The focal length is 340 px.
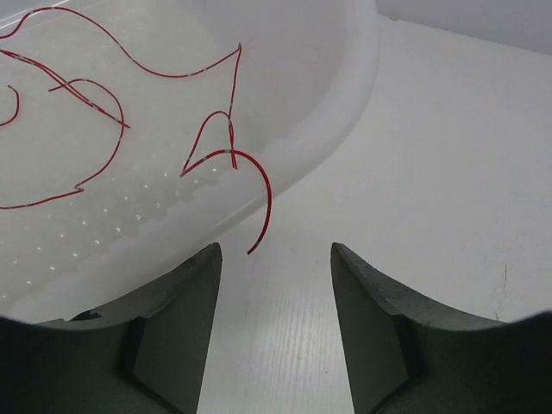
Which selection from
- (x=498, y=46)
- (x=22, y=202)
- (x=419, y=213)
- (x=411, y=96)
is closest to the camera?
(x=22, y=202)

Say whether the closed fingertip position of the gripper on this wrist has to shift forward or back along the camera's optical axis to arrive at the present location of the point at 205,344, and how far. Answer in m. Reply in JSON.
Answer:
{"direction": "back", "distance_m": 0.029}

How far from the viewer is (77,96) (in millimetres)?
250

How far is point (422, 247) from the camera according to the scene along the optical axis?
0.303 m

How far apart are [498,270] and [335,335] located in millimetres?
170

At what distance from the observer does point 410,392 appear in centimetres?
6.4

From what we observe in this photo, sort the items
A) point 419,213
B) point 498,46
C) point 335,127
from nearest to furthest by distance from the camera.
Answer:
point 335,127
point 419,213
point 498,46

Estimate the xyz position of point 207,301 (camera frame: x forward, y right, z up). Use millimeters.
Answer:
(123, -26, -32)

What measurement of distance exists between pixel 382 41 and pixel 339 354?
0.306 m

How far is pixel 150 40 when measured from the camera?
0.297 m

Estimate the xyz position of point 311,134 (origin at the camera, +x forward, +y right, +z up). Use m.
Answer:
(0.146, 0.014, 0.034)

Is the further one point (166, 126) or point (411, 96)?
point (411, 96)

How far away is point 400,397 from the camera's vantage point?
0.222ft

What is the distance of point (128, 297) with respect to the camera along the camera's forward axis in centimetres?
8.8

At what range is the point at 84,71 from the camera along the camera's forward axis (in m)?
0.282

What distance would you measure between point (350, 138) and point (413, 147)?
64mm

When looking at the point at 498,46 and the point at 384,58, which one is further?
the point at 498,46

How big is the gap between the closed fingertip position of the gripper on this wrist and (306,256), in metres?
0.138

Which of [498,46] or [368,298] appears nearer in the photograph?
[368,298]

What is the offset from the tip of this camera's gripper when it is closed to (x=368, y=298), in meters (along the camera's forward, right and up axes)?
(-0.062, 0.025, -0.005)

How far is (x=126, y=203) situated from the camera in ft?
0.878

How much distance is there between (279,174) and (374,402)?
0.088m

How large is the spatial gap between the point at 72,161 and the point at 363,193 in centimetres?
24.5

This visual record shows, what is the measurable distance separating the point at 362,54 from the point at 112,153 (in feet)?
0.688

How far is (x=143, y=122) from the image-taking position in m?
0.282

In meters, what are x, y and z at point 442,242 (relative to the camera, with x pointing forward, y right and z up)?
(0.308, 0.151, -0.028)

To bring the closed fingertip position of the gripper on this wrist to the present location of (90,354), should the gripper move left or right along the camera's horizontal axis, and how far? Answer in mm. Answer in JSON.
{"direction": "left", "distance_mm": 26}
